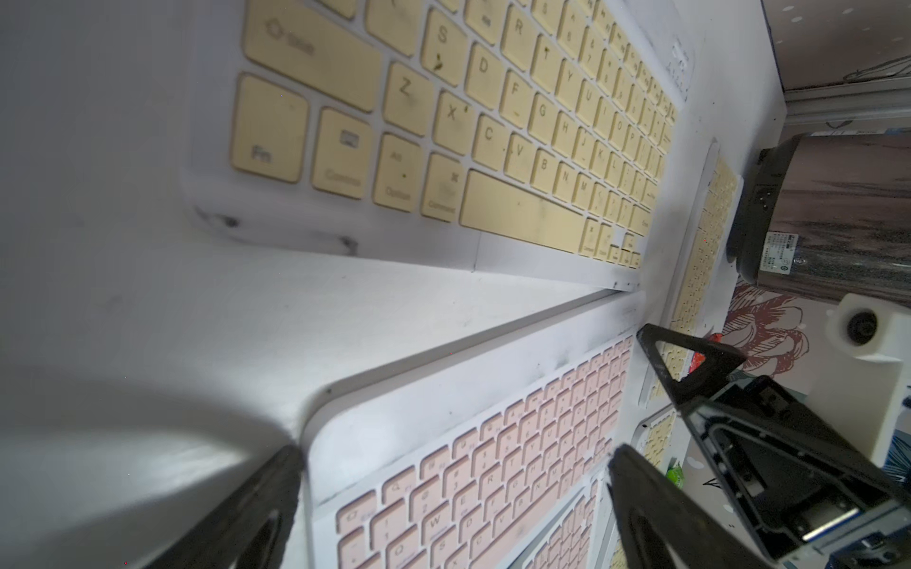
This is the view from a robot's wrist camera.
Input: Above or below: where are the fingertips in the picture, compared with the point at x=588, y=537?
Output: above
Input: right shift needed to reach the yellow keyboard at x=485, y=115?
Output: yes
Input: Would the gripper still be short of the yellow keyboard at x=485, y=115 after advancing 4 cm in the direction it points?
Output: yes
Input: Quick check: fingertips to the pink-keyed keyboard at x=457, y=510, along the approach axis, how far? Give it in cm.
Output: 3 cm
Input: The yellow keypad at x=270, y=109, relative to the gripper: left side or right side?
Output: left
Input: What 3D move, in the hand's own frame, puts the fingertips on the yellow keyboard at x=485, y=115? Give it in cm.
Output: 1 cm to the right / 9 cm up / 6 cm forward
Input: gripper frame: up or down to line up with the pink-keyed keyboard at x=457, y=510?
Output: down
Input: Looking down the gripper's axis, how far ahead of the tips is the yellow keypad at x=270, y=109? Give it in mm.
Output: 17 mm
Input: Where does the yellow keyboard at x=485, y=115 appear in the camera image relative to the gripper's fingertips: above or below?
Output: above
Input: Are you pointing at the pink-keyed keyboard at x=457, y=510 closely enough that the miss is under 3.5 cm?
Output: no
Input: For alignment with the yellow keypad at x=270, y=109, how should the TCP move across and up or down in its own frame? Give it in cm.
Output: 4 cm to the left / 9 cm up
